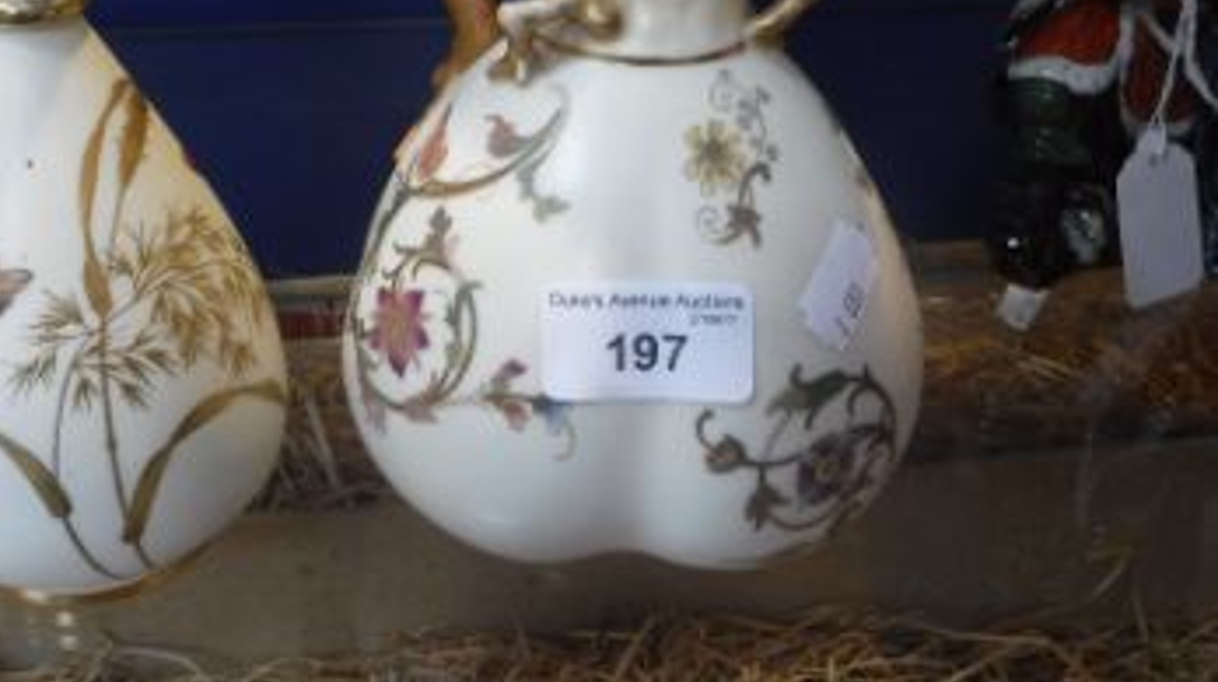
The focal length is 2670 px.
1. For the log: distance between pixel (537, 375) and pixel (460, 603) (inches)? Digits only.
4.0
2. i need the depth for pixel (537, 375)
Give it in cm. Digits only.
48.6
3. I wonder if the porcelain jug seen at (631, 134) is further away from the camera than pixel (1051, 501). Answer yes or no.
No
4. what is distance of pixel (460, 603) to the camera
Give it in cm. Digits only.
56.8
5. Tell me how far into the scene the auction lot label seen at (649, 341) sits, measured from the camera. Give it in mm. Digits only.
483
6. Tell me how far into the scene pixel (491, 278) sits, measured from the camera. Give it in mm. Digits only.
490
